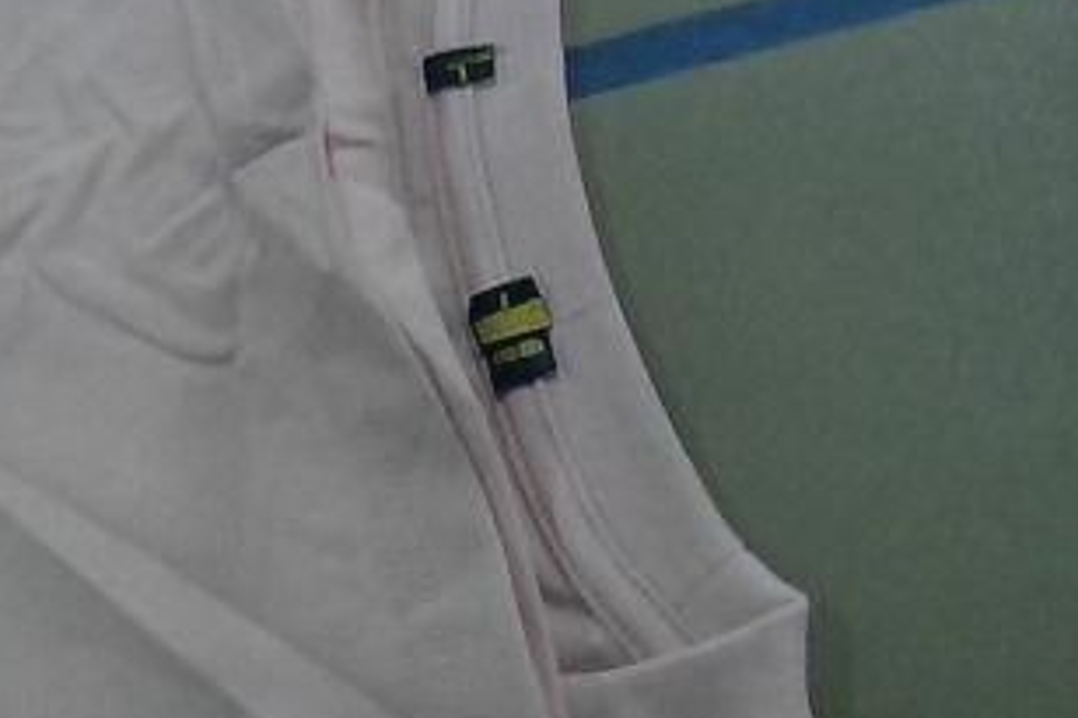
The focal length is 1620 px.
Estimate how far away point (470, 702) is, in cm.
24.2
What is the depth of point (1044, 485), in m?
0.23
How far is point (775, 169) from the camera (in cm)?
25.8
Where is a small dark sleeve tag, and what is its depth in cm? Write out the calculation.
Pixel: (512, 323)
Endpoints: (497, 289), (534, 380)
Span in the image = sqrt((534 - 497)**2 + (380 - 289)**2) = 98 px
Physical span ~ 1.7 cm
Depth = focal length * physical span / span in the image = 1620 * 1.7 / 98 = 28.1 cm
